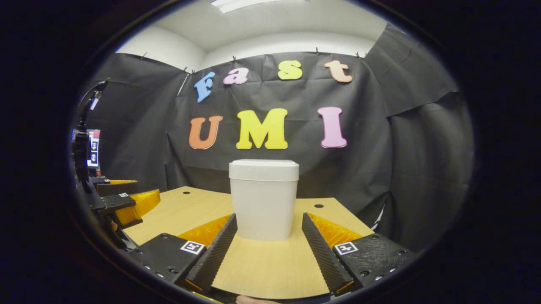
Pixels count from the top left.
### Estimate the distance from the camera to the spot at 359,153. [metres] Number only.
0.736

### Distance of the lid near 263,169 from the lens, in metres? Number only.
0.350

### what's the real distance the spot at 218,222 to the lid near 263,169
[metres] Number only.
0.232

### What's the depth to the spot at 366,215, in metres? Number only.
0.698

